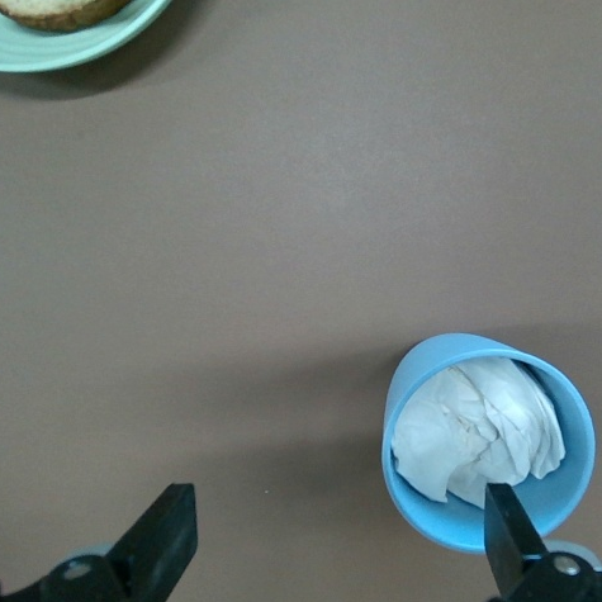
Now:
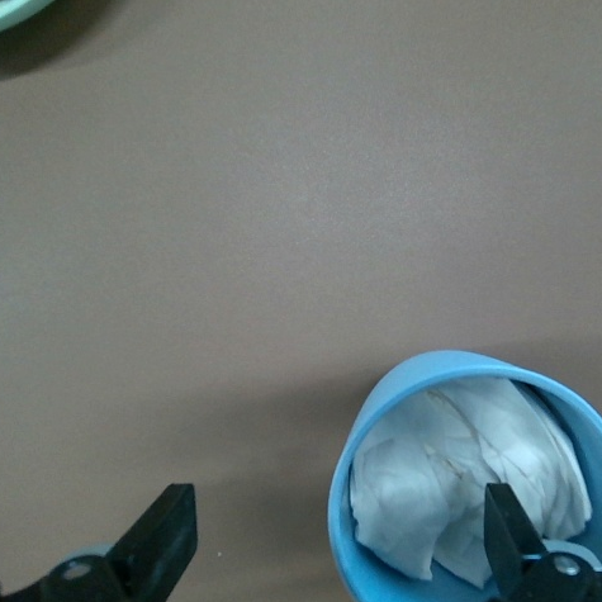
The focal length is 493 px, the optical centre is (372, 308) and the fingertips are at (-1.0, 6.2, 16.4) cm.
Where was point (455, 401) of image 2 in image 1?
[467, 372]
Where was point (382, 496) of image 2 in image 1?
[411, 442]
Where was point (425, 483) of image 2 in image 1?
[442, 434]
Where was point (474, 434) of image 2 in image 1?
[481, 398]
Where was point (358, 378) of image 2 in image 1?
[382, 352]
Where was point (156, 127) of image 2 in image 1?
[218, 138]
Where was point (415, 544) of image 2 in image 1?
[434, 477]
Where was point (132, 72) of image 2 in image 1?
[199, 91]
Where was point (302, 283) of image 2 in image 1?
[338, 273]
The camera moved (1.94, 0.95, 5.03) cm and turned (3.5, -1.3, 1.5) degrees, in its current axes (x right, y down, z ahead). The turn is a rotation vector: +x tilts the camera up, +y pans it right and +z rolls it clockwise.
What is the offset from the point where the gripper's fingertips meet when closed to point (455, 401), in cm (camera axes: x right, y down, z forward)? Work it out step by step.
Same point in image 1: (467, 372)
Lens distortion: small
Without the rotation = (467, 372) rotated by (-3.5, 1.3, -1.5) degrees = (482, 401)
Parallax in x = 482 − 455 = 27 px
Pixels from centre = 482 − 372 = 110 px
Depth = (focal length × move right − pixels from centre × move ahead) ÷ parallax = (493 × 1.94 − 110 × 5.03) ÷ 27 = (956.42 − 553.3) ÷ 27 = 403.12 ÷ 27 = 14.9 cm
Right of the camera = (x − centre x) × depth ÷ focal length = (455 − 372) × 14.9 ÷ 493 = 2.5 cm
Down from the camera = (y − centre y) × depth ÷ focal length = (401 − 308) × 14.9 ÷ 493 = 2.8 cm
From the fingertips = (right, down, depth) − fingertips = (2.5, 2.8, 14.9) − (-1.0, 6.2, 16.4) = (3.5, -3.4, -1.5) cm
If I closed now, would that point be between the fingertips? no
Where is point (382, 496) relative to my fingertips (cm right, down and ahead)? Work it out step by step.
Same point in image 1: (411, 442)
Lens distortion: small
Without the rotation = (411, 442) rotated by (-3.5, 1.3, -1.5) degrees = (427, 474)
Parallax in x = 427 − 382 = 45 px
Pixels from centre = 427 − 372 = 55 px
Depth = (focal length × move right − pixels from centre × move ahead) ÷ parallax = (493 × 1.94 − 55 × 5.03) ÷ 45 = (956.42 − 276.65) ÷ 45 = 679.77 ÷ 45 = 15.1 cm
Right of the camera = (x − centre x) × depth ÷ focal length = (382 − 372) × 15.1 ÷ 493 = 0.3 cm
Down from the camera = (y − centre y) × depth ÷ focal length = (496 − 308) × 15.1 ÷ 493 = 5.8 cm
From the fingertips = (right, down, depth) − fingertips = (0.3, 5.8, 15.1) − (-1.0, 6.2, 16.4) = (1.3, -0.4, -1.3) cm
If I closed now, would that point be between the fingertips? yes
